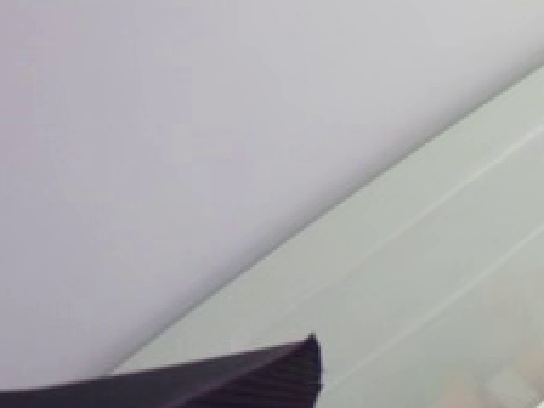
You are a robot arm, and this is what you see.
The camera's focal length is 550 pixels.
| pixel (222, 88) observed depth | 17.5 in |
| pixel (248, 370) distance from viewpoint | 3.1 in |
| pixel (190, 108) to pixel (122, 10) straight line | 3.9 in |
